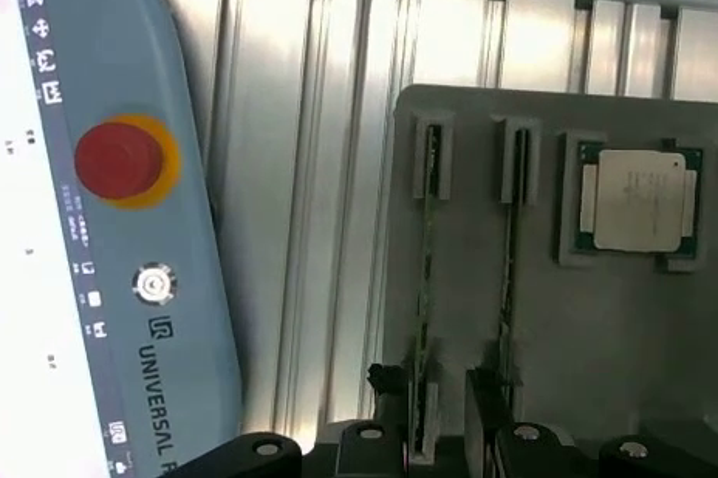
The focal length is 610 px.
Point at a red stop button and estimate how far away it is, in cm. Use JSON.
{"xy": [119, 157], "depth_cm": 22.4}
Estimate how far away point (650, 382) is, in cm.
27.5
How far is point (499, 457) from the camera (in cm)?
10.6
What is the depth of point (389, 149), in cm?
28.0
